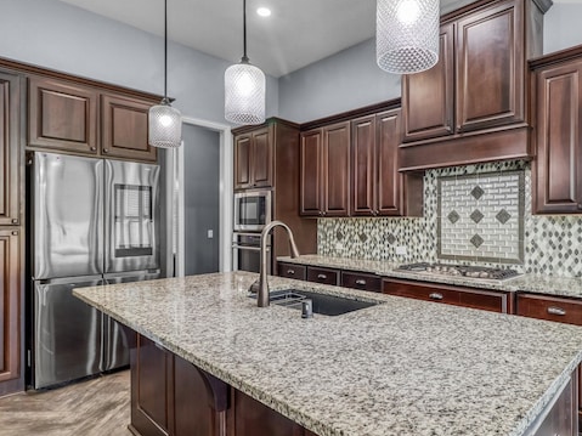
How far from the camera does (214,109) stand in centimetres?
453

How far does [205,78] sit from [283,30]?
3.53 feet

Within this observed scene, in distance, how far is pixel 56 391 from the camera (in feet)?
10.1

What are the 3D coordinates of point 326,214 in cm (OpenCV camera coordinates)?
(37, -4, 399)

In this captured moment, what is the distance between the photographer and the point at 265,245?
1695 mm

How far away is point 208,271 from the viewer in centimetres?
571

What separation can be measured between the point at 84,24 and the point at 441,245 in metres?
3.72

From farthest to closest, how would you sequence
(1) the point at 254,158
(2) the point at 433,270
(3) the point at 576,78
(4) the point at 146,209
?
(1) the point at 254,158
(4) the point at 146,209
(2) the point at 433,270
(3) the point at 576,78

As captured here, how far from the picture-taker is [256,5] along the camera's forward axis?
11.3 feet

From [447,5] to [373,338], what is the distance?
3228 millimetres

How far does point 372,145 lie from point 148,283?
2243 mm

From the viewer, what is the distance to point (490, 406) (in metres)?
0.74

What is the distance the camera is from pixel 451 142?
114 inches

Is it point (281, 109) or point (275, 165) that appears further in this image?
point (281, 109)

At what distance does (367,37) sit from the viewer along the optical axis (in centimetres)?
393

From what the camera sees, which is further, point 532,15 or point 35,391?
point 35,391

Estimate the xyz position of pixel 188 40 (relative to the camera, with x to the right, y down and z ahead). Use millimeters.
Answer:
(-1022, -1807, 4176)

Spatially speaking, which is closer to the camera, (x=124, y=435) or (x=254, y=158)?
(x=124, y=435)

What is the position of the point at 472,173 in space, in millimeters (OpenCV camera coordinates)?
(1514, -375, 3134)

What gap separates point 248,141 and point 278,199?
0.82 metres

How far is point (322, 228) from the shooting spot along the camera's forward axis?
177 inches

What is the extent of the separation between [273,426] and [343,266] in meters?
2.31

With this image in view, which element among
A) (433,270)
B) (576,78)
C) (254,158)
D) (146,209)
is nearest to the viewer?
(576,78)
